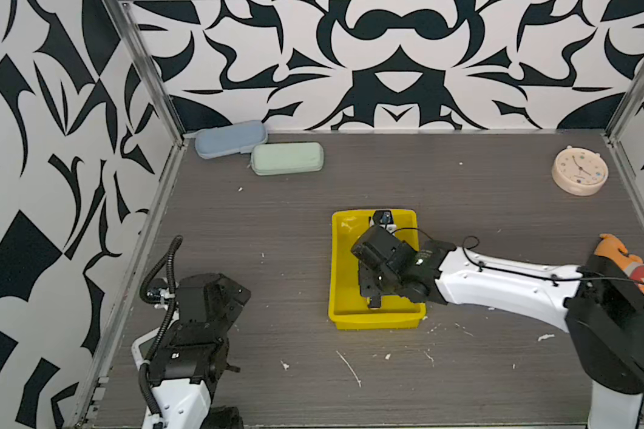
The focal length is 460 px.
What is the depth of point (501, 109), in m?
1.233
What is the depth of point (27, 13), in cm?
74.6
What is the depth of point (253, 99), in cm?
119.0
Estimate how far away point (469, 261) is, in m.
0.600
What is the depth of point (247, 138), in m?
1.182
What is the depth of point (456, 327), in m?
0.903
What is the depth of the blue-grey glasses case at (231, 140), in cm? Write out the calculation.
Edges: (196, 145), (266, 134)
Physical size ≈ 17.8 cm
Size in pixels = √((266 − 196)² + (145 − 134)²) = 71 px
Depth = focal length × physical size / size in pixels = 460 × 17.8 / 71 = 115.3 cm
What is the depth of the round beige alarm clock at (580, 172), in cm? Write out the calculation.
Edges: (551, 167), (608, 176)
Physical size ≈ 13.6 cm
Size in pixels = √((608 − 551)² + (176 − 167)²) = 58 px
Depth = focal length × physical size / size in pixels = 460 × 13.6 / 58 = 107.9 cm
